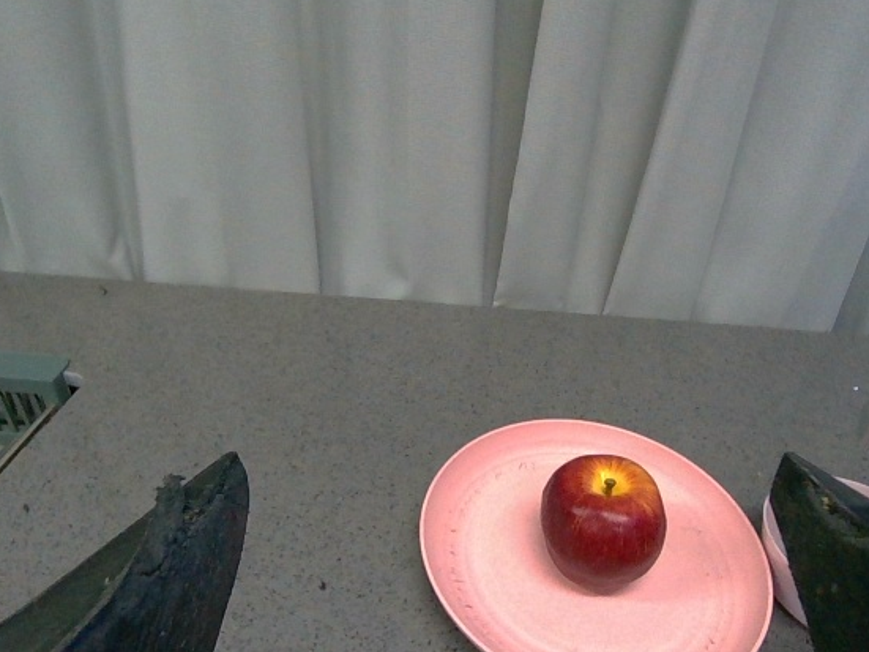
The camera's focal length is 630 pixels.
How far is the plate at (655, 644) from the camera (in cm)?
38.0
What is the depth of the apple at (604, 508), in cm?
38.6
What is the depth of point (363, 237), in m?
0.694
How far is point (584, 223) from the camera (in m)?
0.667
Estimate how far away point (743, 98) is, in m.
0.575
